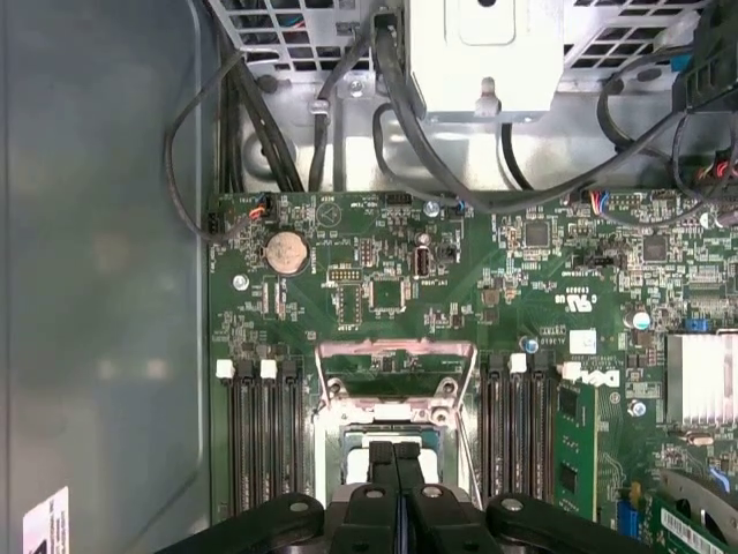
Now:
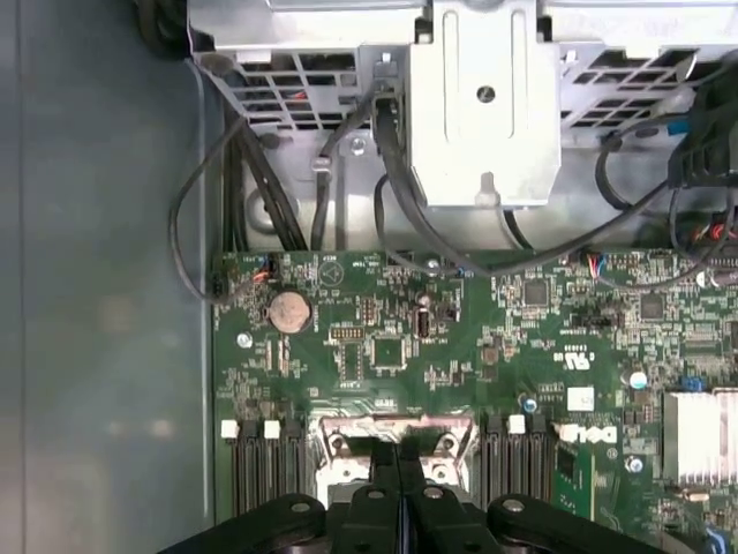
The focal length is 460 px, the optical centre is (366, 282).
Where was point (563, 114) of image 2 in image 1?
[565, 49]
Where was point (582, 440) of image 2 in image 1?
[585, 382]
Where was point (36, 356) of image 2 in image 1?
[21, 229]
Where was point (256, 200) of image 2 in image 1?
[253, 144]
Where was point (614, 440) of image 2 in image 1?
[616, 384]
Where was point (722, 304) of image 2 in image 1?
[726, 245]
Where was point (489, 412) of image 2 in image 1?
[490, 354]
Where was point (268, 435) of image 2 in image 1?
[264, 375]
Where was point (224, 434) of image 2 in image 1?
[219, 374]
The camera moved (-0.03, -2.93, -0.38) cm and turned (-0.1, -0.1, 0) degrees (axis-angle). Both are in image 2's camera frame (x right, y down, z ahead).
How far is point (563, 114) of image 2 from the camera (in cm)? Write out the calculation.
Same point in image 1: (565, 49)
Lens distortion: small
Without the rotation = (565, 49) rotated by (0.1, 0.1, 0) degrees = (566, 48)
Parallax in y = 48 - 114 = -66 px
Pixels from centre = 48 - 282 = -234 px
Depth = (focal length * move down - pixels from centre * move ahead) / parallax = (460 * (-2.93) - (-234) * (-0.38)) / (-66) = (-1347.8 - 88.92) / (-66) = -1436.72 / (-66) = 21.8 cm
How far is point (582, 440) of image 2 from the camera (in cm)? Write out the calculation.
Same point in image 1: (585, 382)
Lens distortion: small
Without the rotation = (585, 382) rotated by (0.1, 0.1, 0) degrees = (586, 381)
Parallax in y = 381 - 440 = -59 px
Pixels from centre = 381 - 282 = 99 px
Depth = (focal length * move down - pixels from centre * move ahead) / parallax = (460 * (-2.93) - 99 * (-0.38)) / (-59) = (-1347.8 - (-37.62)) / (-59) = -1310.18 / (-59) = 22.2 cm
